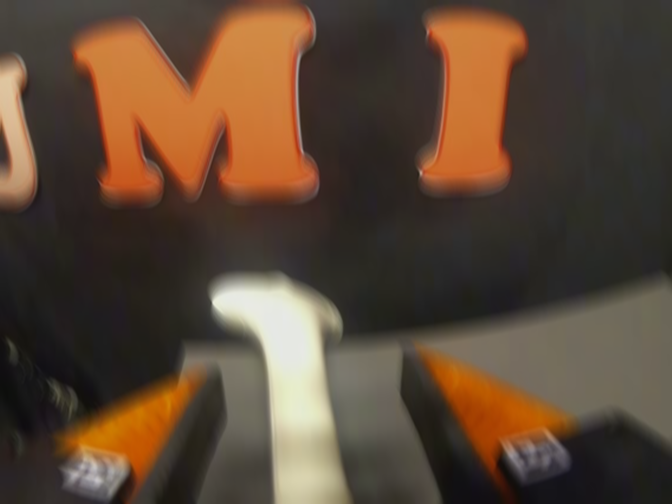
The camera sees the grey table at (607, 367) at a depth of 25.1 centimetres.
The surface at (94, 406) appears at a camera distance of 93.5 centimetres.
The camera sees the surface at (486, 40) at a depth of 47.1 centimetres.
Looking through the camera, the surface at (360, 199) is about 59.0 centimetres away.
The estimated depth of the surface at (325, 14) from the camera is 44.0 centimetres.
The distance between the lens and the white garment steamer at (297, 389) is 18.4 centimetres.
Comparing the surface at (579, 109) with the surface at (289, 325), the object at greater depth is the surface at (579, 109).
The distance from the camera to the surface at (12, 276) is 65.9 centimetres.
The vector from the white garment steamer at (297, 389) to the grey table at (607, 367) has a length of 25.7 centimetres.
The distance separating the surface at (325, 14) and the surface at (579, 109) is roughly 46.2 centimetres.
